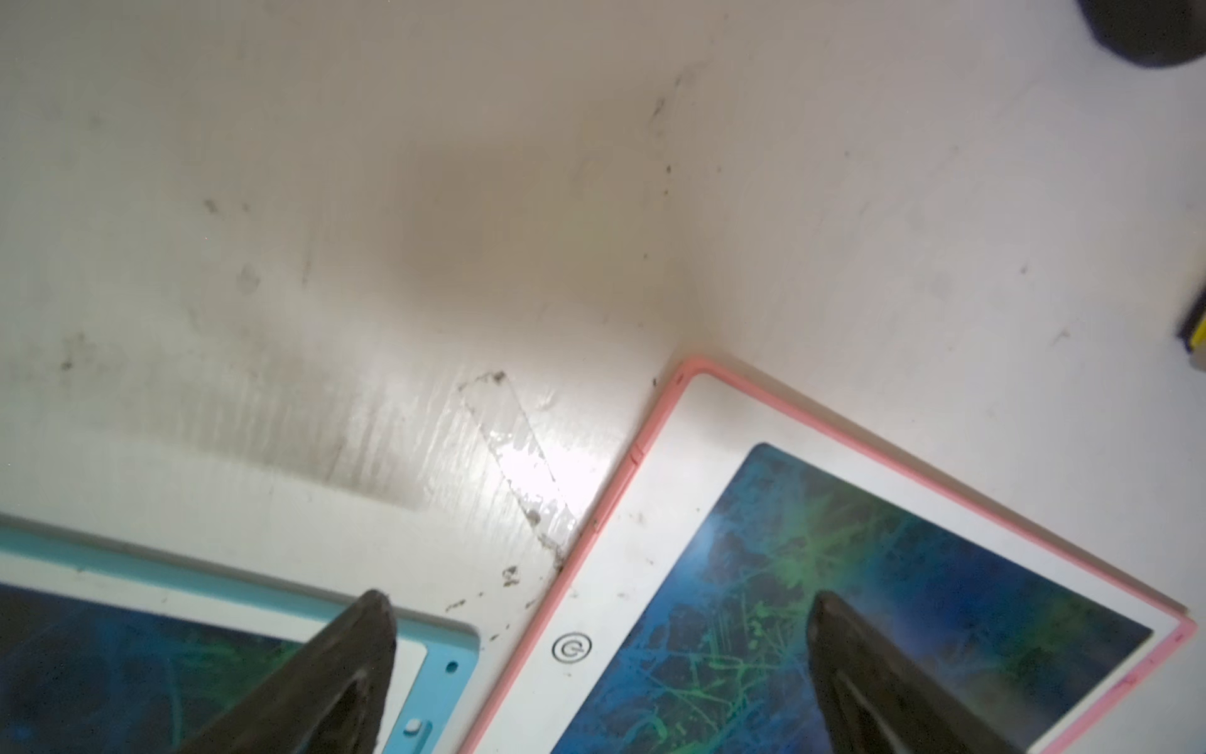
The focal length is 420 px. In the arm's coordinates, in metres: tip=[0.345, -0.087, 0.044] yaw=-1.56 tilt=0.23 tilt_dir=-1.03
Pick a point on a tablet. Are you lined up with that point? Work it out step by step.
Tablet: at (760, 529)
Spot straight below the gripper: (579, 520)
Gap right in the image ≈ 0.058 m
Gap up in the image ≈ -0.011 m
Image right, in the arm's axes = (cos(yaw), sin(yaw)) = (cos(-1.56), sin(-1.56)) = (0.011, -1.000)
Image up, in the arm's axes = (-sin(yaw), cos(yaw)) = (1.000, 0.011)
Move = gap right · image right + gap up · image up = 0.058 · (0.011, -1.000) + (-0.011) · (1.000, 0.011) = (-0.010, -0.058) m
Target = tip + move = (0.345, -0.087) + (-0.010, -0.058) = (0.335, -0.145) m
Length of the move = √((-0.010)² + (-0.058)²) = 0.059 m
Lined up (within 0.02 m)? 0.059 ≥ 0.02, so no
